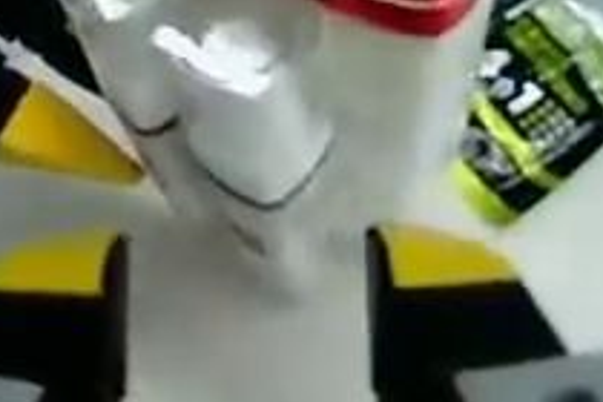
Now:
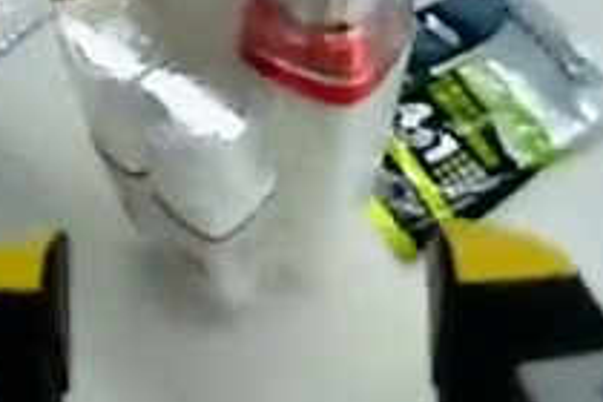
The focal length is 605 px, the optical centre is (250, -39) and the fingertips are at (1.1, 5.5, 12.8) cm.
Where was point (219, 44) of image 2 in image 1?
out of view
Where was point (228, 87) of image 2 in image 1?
[272, 29]
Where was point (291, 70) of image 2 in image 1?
out of view
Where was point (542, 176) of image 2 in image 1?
out of view
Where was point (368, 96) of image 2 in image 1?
[458, 23]
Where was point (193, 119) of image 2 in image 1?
[236, 69]
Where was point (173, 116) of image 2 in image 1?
[214, 67]
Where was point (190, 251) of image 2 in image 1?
[240, 222]
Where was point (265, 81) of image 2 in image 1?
[323, 14]
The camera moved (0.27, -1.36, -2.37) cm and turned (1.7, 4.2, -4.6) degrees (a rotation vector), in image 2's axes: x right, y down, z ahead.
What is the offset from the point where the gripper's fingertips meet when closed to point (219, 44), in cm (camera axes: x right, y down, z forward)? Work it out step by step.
In image 1: out of view, so can't triangulate
Depth ≈ 15.4 cm
Right of the camera = (x − centre x) × depth ÷ focal length = (219 − 250) × 15.4 ÷ 605 = -0.8 cm
Down from the camera = (y − centre y) × depth ÷ focal length = (44 − (-39)) × 15.4 ÷ 605 = 2.1 cm
Offset = (right, down, depth) − fingertips = (-0.8, 2.1, 15.4) − (1.1, 5.5, 12.8) = (-1.9, -3.4, 2.6) cm
Is that point where the fingertips would close? no
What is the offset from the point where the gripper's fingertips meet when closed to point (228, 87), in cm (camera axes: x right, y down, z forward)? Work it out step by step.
In image 1: (272, 29)
Lens distortion: small
With the camera's turn undone = (272, 29) rotated by (-1.7, -4.2, 4.6) degrees = (221, 47)
Disparity in y = 47 − 87 = -40 px
Pixels from centre = 47 − (-39) = 86 px
Depth = (focal length × move down − pixels from centre × move ahead) ÷ disparity = (605 × (-1.36) − 86 × (-2.37)) ÷ (-40) = (-822.8 − (-203.82)) ÷ (-40) = -618.98 ÷ (-40) = 15.5 cm
Right of the camera = (x − centre x) × depth ÷ focal length = (228 − 250) × 15.5 ÷ 605 = -0.6 cm
Down from the camera = (y − centre y) × depth ÷ focal length = (87 − (-39)) × 15.5 ÷ 605 = 3.2 cm
Offset = (right, down, depth) − fingertips = (-0.6, 3.2, 15.5) − (1.1, 5.5, 12.8) = (-1.7, -2.3, 2.7) cm
Is that point where the fingertips would close? no
